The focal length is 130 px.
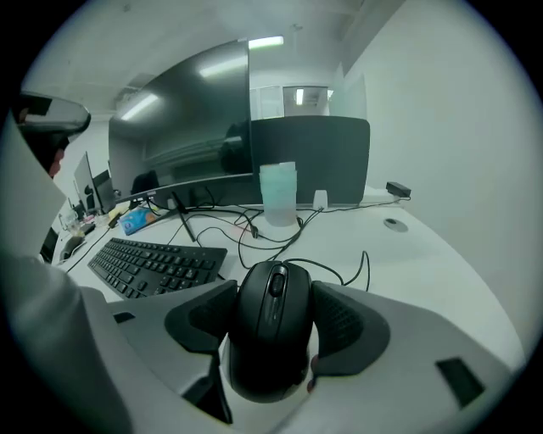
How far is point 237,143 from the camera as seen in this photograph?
0.901ft

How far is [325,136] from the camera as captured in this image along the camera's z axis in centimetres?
31.8

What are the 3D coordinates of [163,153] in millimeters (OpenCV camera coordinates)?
(-331, -194, 293)

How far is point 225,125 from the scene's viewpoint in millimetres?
259

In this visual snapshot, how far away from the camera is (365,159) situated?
0.330 m

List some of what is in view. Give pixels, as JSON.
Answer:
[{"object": "black wired mouse", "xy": [271, 325]}, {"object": "keyboard", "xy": [156, 262]}]

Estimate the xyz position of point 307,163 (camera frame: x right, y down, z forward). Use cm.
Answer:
(10.3, -16.5, 36.2)

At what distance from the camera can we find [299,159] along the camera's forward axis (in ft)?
1.180

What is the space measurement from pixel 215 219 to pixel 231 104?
0.332m

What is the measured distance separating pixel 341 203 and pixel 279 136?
0.977 ft

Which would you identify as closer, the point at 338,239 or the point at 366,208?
the point at 338,239

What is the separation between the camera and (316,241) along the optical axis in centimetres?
26.6

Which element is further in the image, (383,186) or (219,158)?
(383,186)

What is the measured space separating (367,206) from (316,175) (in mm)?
242

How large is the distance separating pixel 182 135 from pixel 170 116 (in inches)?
3.19

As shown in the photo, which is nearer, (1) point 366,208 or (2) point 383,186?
(1) point 366,208

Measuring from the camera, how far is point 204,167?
304 millimetres

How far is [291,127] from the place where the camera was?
315mm
